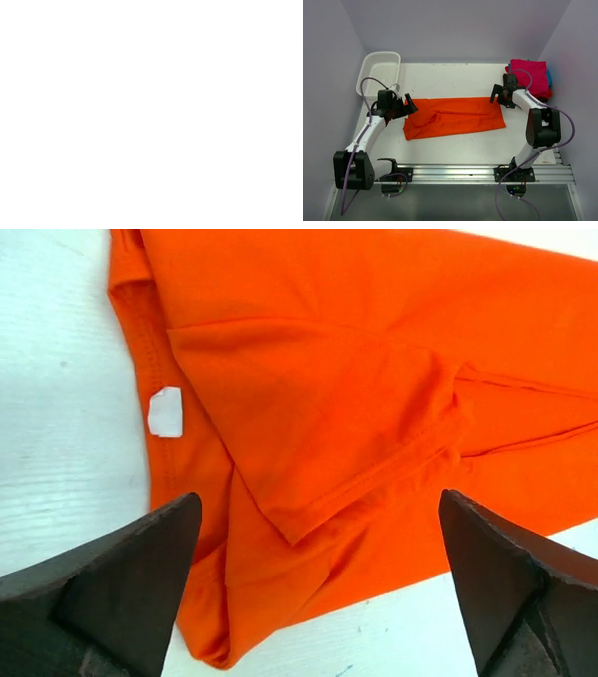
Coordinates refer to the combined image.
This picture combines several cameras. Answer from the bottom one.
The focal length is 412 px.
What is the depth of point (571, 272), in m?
0.338
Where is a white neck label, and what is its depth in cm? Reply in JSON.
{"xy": [165, 411], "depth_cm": 21.7}
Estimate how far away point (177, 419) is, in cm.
22.0
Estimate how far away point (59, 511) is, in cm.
20.2
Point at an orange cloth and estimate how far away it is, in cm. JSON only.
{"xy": [348, 330], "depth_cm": 25.3}
